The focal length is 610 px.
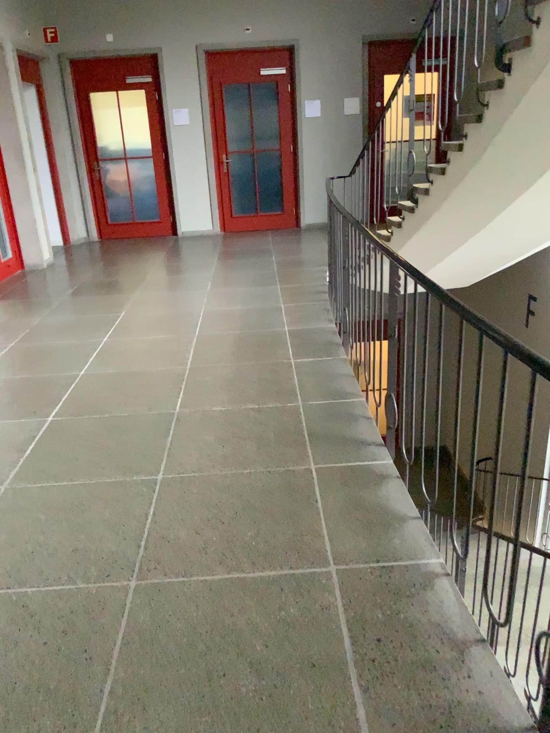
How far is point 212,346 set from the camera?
4309 millimetres

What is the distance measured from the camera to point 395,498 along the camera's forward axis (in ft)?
8.17

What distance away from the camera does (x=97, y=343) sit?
4.47 m

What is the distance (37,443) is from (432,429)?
197 centimetres

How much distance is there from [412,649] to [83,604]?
1.06 metres

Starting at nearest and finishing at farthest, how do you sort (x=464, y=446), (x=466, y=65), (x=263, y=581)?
(x=464, y=446) < (x=263, y=581) < (x=466, y=65)

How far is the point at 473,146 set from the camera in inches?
140

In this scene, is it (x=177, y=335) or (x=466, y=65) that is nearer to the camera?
(x=466, y=65)

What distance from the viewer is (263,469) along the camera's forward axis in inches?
108

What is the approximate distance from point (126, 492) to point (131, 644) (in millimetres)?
852

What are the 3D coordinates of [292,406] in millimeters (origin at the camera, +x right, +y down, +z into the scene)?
(102, 266, 3350)

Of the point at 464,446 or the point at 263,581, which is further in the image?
the point at 263,581

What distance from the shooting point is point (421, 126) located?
4238mm

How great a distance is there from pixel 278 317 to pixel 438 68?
6.85 feet

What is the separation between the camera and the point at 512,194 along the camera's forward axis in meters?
3.81

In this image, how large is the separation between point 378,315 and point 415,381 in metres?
0.68

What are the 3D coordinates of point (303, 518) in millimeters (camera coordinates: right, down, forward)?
(118, 631, 2391)

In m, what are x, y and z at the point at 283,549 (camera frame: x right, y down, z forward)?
(0.04, 0.70, 2.21)

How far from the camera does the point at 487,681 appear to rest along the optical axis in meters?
1.65

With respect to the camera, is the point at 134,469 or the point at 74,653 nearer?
the point at 74,653

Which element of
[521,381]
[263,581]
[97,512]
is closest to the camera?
[521,381]

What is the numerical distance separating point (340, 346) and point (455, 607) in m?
2.36

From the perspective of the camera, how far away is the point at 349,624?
1863 mm
